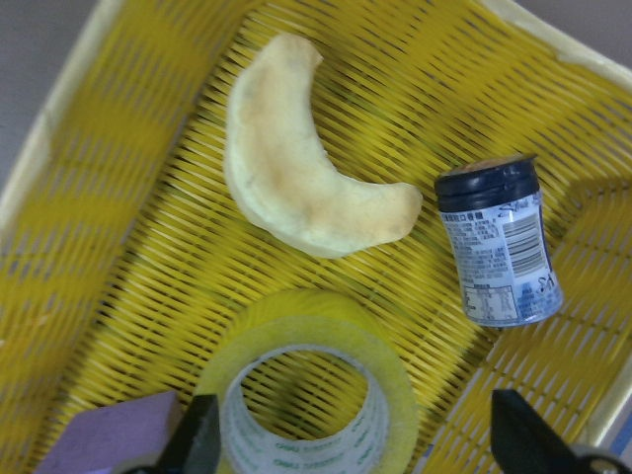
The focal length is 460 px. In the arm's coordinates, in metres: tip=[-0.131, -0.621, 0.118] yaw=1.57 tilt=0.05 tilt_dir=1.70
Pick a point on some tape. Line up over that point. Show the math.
Tape: pixel (297, 320)
Spot straight below the gripper: (339, 353)
Gap right in the image ≈ -0.019 m
Gap up in the image ≈ 0.015 m
Image right, in the arm's axes = (cos(yaw), sin(yaw)) = (cos(1.57), sin(1.57)) = (0.001, 1.000)
Image up, in the arm's axes = (-sin(yaw), cos(yaw)) = (-1.000, 0.001)
Move = gap right × image right + gap up × image up = -0.019 × (0.001, 1.000) + 0.015 × (-1.000, 0.001) = (-0.015, -0.019) m
Goal = tip + move = (-0.131, -0.621) + (-0.015, -0.019) = (-0.146, -0.640) m
Length of the move = √((-0.015)² + (-0.019)²) = 0.024 m
Lined up already (within 0.02 m)? 0.024 ≥ 0.02, so no
